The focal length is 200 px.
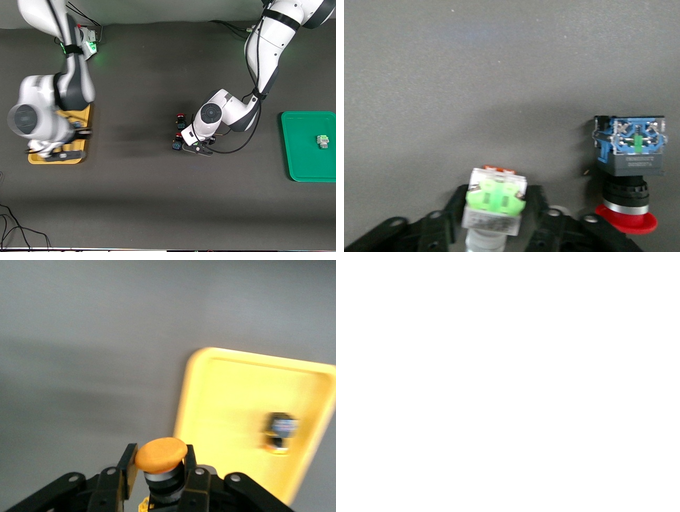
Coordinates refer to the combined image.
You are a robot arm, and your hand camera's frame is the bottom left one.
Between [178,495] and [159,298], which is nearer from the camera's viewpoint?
[178,495]

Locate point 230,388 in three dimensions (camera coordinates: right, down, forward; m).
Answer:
(0.110, 0.004, 0.369)

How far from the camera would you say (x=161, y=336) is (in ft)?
1.102

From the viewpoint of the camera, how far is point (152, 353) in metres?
0.344

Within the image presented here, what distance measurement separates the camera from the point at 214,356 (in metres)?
0.320

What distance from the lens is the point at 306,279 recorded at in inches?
12.36

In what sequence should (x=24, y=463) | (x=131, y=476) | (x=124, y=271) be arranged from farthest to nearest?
(x=24, y=463)
(x=124, y=271)
(x=131, y=476)

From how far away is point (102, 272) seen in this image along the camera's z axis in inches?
11.88

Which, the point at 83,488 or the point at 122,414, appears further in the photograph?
the point at 122,414

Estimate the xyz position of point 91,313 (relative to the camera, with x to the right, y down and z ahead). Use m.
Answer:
(-0.123, -0.116, 0.321)

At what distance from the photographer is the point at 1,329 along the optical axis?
1.063 feet

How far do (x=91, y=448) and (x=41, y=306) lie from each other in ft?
0.883

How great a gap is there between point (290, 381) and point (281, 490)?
9.79 inches

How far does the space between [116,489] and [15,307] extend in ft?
1.154

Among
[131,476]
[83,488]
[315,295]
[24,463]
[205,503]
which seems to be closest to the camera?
[205,503]

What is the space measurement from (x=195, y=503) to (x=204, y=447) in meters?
0.340

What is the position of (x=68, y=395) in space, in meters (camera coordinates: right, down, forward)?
(-0.183, 0.015, 0.365)

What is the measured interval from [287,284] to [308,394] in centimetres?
20.3

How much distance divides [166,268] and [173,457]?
0.282 m

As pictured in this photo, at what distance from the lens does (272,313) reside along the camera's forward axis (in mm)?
329

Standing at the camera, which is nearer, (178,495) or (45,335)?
(178,495)

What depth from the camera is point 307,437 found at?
1.282ft

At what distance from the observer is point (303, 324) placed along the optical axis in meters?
0.337
